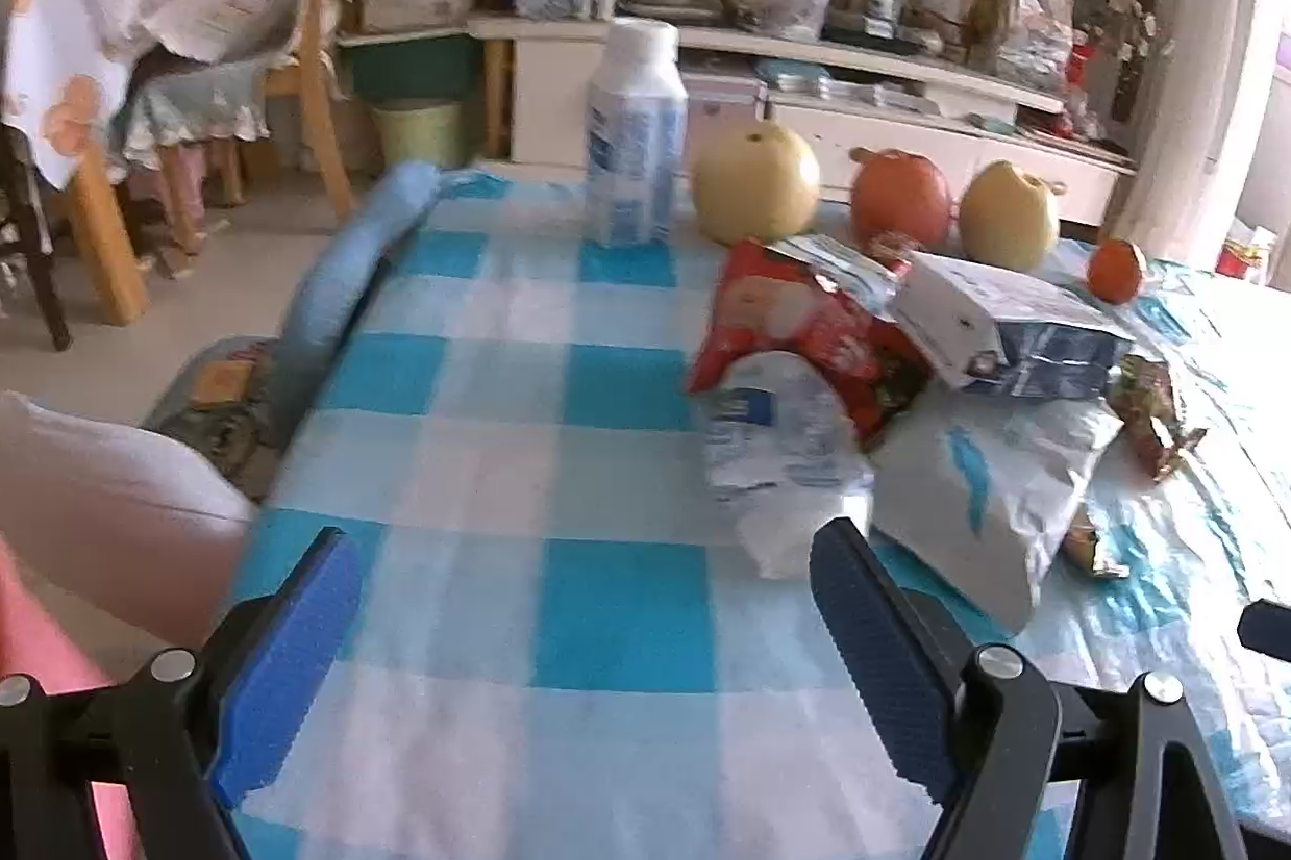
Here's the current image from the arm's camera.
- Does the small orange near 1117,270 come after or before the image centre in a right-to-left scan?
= before
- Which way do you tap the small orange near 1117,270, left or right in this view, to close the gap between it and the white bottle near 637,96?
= left
